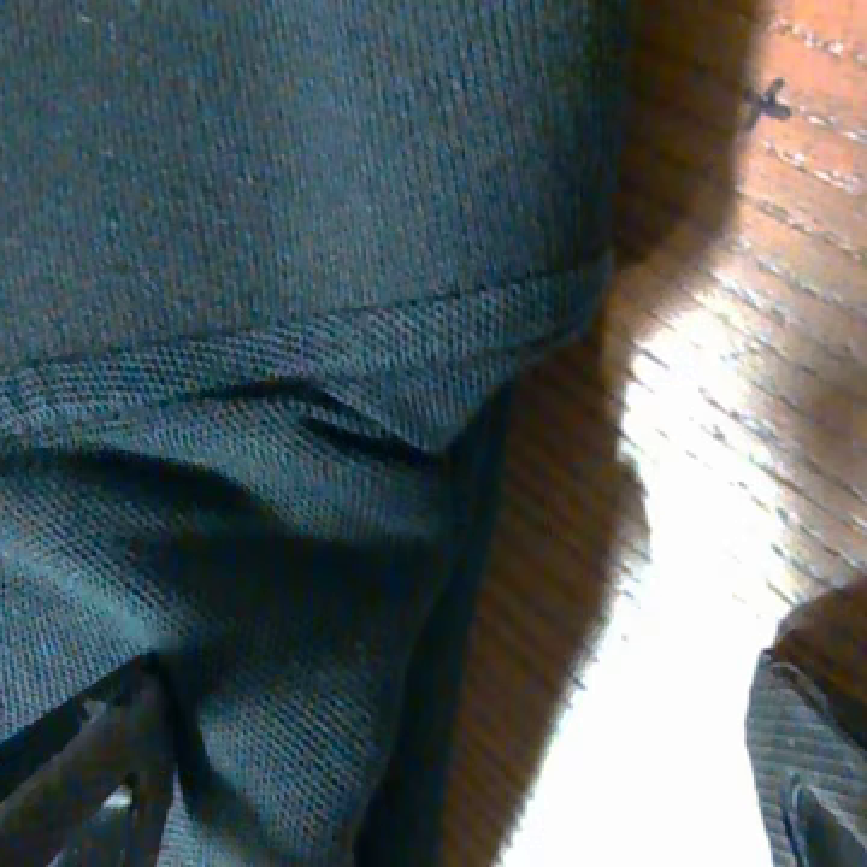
the garment at (148, 256) offset from fingertips along pointing direction (centimeters): 0.8
the garment at (148, 256) offset from gripper (L/R) (centimeters; positive means right): -3.2
